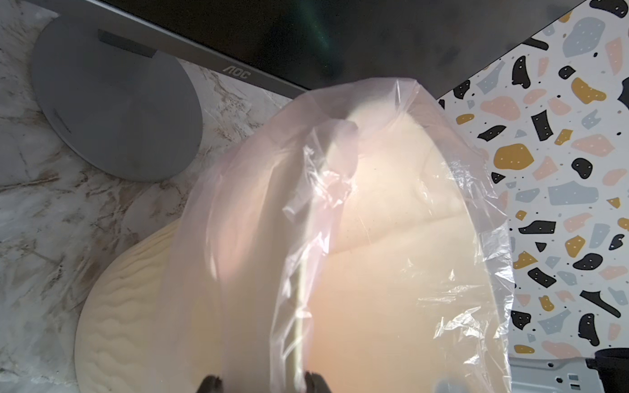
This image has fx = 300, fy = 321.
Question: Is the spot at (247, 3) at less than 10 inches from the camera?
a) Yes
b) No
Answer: a)

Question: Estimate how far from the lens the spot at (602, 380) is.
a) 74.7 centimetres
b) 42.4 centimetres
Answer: b)

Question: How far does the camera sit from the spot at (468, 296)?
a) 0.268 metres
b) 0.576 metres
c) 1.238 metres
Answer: a)

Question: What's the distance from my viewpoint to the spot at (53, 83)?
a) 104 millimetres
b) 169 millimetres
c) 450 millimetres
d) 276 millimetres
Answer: d)

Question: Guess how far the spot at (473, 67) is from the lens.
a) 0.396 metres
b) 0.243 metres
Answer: a)

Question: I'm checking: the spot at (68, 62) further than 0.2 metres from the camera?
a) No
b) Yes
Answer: b)

